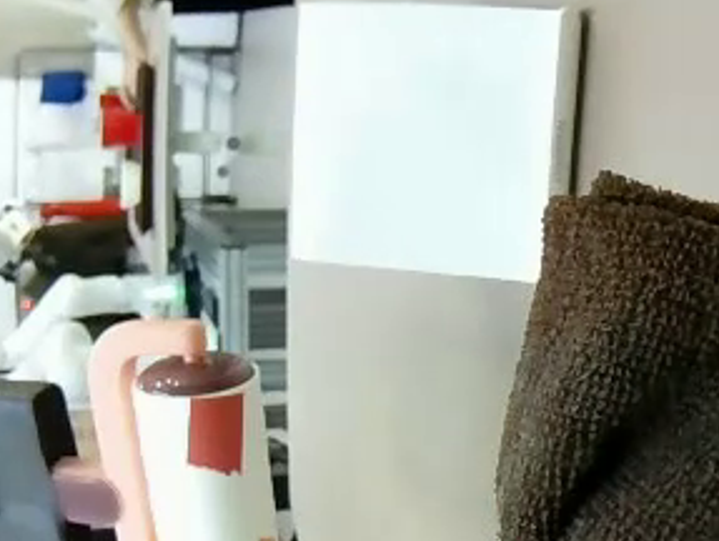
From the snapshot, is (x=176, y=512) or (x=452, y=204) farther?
(x=452, y=204)

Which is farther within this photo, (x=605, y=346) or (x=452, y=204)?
(x=452, y=204)

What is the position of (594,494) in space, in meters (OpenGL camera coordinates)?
(0.031, -0.030, -0.118)

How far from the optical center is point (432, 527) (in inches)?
19.32

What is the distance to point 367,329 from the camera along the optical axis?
0.593 m

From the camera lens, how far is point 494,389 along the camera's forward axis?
0.412m

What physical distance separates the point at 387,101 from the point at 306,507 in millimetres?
488

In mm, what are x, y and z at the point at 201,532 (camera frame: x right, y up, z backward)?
(-57, -89, -307)

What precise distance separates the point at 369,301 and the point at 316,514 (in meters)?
0.243

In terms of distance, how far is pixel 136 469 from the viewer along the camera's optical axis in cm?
32.0

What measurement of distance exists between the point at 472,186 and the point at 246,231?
213.2 cm

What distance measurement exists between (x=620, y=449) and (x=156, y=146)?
6.603 feet

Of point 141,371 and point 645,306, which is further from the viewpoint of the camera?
point 141,371

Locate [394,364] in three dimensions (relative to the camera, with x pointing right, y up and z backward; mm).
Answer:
(20, -55, -538)

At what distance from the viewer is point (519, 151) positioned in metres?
0.339

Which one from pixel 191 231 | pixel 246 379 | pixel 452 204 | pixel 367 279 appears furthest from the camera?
pixel 191 231

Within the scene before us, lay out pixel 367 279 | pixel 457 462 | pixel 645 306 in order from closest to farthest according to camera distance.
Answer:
pixel 645 306, pixel 457 462, pixel 367 279

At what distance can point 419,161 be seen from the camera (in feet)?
1.175

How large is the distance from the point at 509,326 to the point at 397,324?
14.8 cm

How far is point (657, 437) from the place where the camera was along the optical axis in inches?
4.58

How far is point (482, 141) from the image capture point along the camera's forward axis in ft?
1.134

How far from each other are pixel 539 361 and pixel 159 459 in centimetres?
20.5

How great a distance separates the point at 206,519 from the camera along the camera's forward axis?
30.6 centimetres
